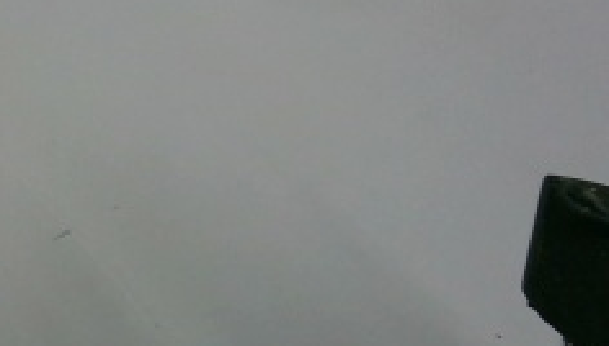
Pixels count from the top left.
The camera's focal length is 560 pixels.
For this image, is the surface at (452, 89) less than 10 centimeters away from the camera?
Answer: No
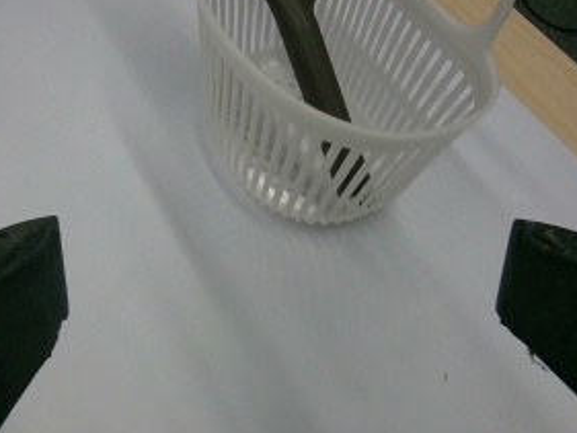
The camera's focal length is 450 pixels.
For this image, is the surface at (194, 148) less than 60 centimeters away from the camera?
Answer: Yes
